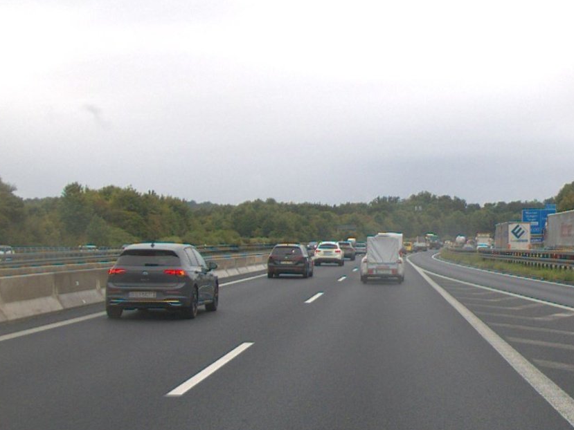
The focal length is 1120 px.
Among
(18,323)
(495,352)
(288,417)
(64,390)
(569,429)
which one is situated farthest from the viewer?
(18,323)

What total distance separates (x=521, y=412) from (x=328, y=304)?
59.1ft

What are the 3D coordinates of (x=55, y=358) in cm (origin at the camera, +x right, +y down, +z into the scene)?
(-300, 179, 1503)

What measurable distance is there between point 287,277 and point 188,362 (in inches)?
1355

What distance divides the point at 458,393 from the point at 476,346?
5626 mm

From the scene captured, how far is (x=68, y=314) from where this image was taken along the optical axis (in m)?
24.0

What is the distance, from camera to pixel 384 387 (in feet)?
39.5

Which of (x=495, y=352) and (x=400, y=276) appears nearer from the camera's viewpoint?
(x=495, y=352)

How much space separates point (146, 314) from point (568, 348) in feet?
27.8

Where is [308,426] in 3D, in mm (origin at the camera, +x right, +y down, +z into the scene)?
(179, 1705, 9421)

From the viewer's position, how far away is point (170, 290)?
21.4 meters

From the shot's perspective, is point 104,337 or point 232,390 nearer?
point 232,390

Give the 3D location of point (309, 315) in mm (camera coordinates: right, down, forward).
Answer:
(482, 2049, 23865)

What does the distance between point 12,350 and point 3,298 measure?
17.7 feet

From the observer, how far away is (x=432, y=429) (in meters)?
9.13

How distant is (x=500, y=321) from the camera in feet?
72.8

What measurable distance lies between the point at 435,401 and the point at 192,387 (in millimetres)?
2768

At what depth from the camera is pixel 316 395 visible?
1128cm

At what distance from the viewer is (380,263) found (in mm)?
43278

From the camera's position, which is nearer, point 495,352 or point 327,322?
point 495,352

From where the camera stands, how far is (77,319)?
74.1 ft

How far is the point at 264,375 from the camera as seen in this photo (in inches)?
511

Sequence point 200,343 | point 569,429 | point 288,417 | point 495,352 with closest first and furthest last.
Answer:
point 569,429, point 288,417, point 495,352, point 200,343
